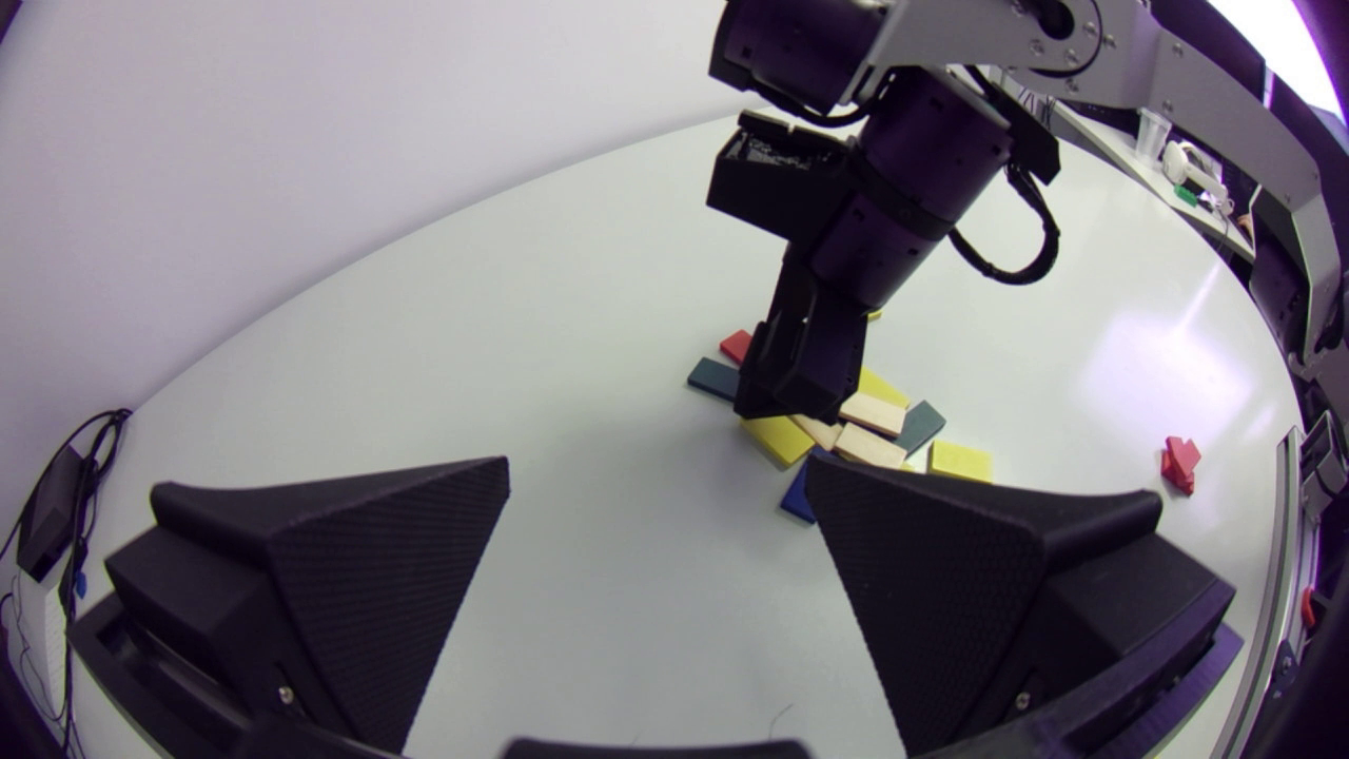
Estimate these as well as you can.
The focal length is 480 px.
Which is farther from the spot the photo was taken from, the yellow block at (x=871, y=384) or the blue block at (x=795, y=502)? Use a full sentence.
From the camera's viewpoint, the farther of the yellow block at (x=871, y=384) and the blue block at (x=795, y=502) is the yellow block.
